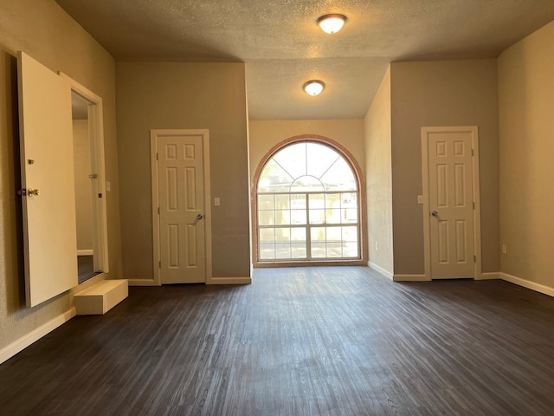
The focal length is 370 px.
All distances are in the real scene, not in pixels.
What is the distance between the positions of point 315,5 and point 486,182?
3263 millimetres

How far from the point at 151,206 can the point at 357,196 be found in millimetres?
3625

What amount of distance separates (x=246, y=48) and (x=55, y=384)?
13.1 feet

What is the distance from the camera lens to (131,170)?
4.93m

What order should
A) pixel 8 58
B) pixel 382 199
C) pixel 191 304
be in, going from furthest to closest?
pixel 382 199 > pixel 191 304 > pixel 8 58

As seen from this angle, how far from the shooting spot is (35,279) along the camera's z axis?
283cm

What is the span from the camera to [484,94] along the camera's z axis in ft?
16.4

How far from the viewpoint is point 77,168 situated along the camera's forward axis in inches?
278

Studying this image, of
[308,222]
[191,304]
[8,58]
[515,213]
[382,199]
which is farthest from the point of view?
[308,222]

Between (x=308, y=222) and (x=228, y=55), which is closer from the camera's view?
(x=228, y=55)

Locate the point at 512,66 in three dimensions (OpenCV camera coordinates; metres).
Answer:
(2.97, -1.79, 4.65)

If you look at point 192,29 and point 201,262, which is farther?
point 201,262

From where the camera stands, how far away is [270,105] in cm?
608

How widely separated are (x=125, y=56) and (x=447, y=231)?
16.0 ft

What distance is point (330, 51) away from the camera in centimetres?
468

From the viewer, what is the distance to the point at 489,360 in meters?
2.39

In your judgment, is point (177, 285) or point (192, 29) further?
point (177, 285)

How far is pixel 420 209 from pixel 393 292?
131 cm

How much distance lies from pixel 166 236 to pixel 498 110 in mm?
4787

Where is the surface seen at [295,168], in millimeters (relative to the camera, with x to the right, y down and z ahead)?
(343, -726, 6777)

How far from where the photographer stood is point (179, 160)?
4973mm

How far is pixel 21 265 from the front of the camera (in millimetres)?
2816

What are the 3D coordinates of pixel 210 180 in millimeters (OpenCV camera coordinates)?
(-896, -369, 4977)
